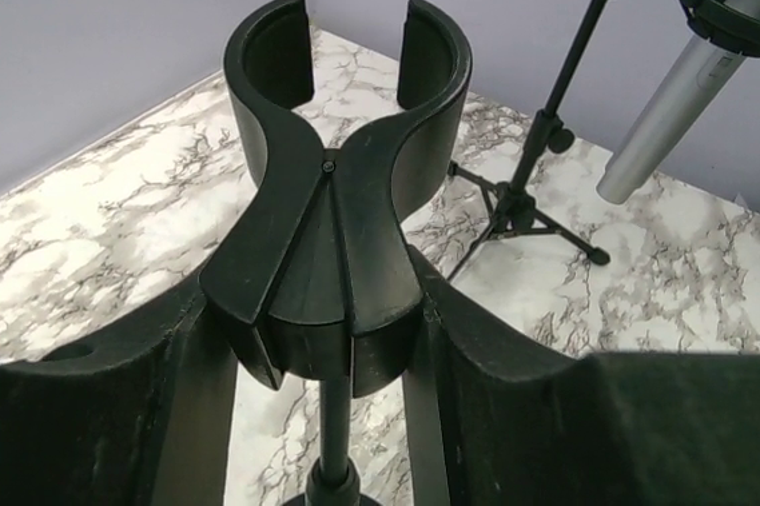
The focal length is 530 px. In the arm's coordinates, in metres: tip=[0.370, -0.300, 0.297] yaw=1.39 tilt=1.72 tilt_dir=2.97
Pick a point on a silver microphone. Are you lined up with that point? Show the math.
Silver microphone: at (704, 66)
Spot straight below the gripper: (324, 257)
Offset right in the image: about 0.239 m
Offset up in the image: about 0.201 m
Image right, in the arm's axes = (cos(yaw), sin(yaw)) = (cos(1.39), sin(1.39)) = (0.180, 0.984)
Image up, in the arm's axes = (-sin(yaw), cos(yaw)) = (-0.984, 0.180)
Move = offset right * image right + offset up * image up = 0.239 * (0.180, 0.984) + 0.201 * (-0.984, 0.180) = (-0.155, 0.271) m
New position = tip + move = (0.370, -0.300) + (-0.155, 0.271) = (0.215, -0.029) m
Length of the move = sqrt((-0.155)^2 + 0.271^2) = 0.312 m
Lined up (within 0.02 m)? 0.312 >= 0.02, so no
